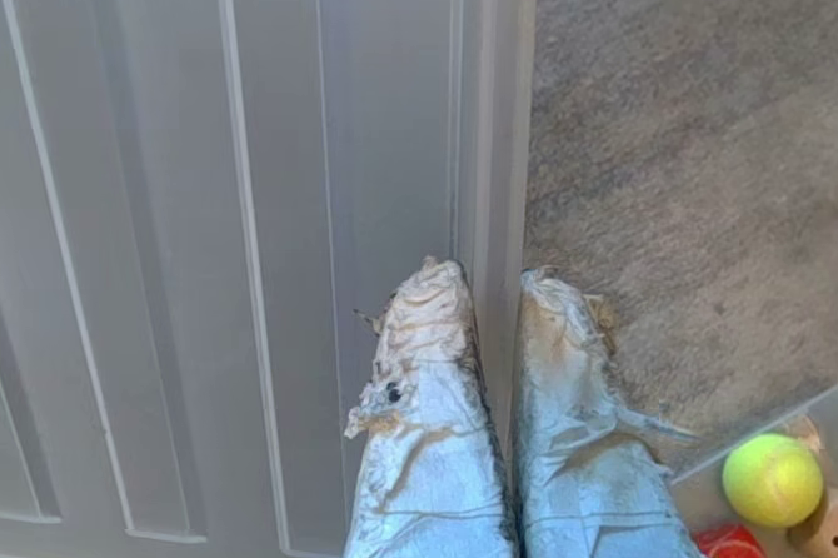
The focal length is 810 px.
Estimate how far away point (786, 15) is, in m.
0.662
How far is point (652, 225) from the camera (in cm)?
63.7
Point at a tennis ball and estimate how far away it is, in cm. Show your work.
Pixel: (772, 468)
Opposite edges: (751, 439), (794, 524)
Size in the image = √((794 − 751)² + (524 − 439)²) = 95 px
Real size ≈ 6.4 cm
Distance = focal length × real size ÷ size in the image = 810 × 6.4 ÷ 95 = 54.6 cm
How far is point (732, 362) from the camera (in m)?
0.622
